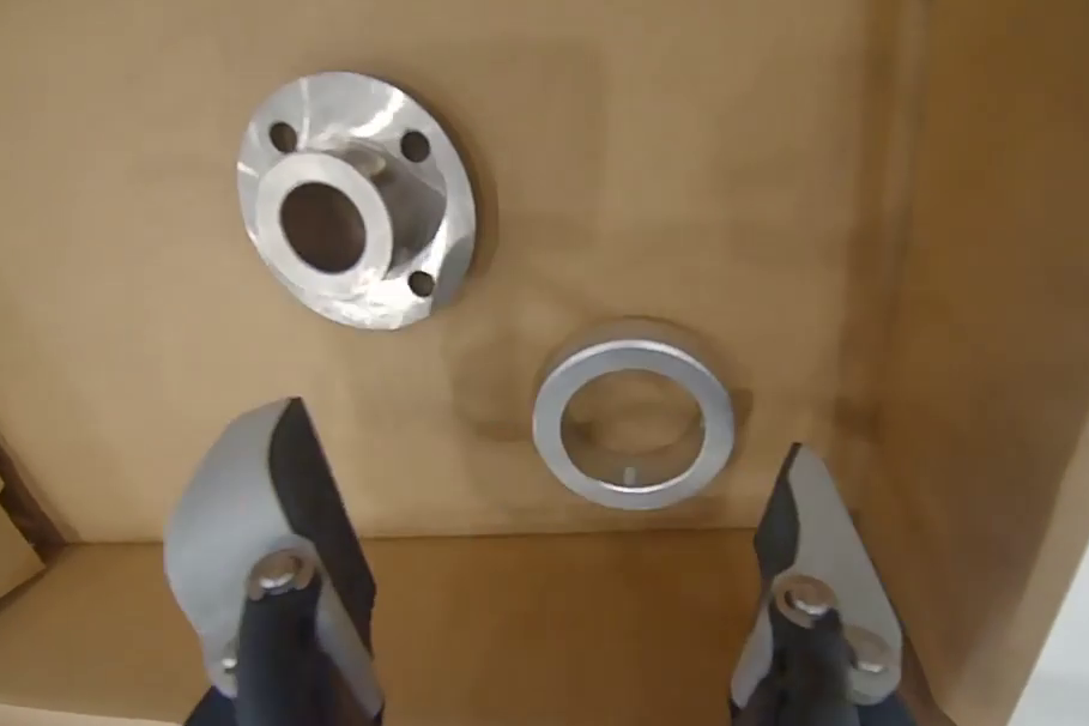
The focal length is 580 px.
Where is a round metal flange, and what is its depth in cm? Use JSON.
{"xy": [354, 186], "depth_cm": 11.3}
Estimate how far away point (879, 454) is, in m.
0.143
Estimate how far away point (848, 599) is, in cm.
9.2
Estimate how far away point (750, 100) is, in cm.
10.9
